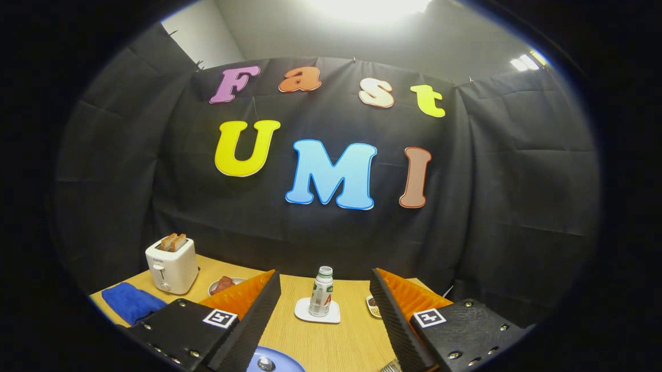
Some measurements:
the spot at pixel (379, 110) depth (m): 0.767
depth at the white coaster near (304, 310) (m): 0.459
the spot at pixel (416, 88) distance to camera (m): 0.784
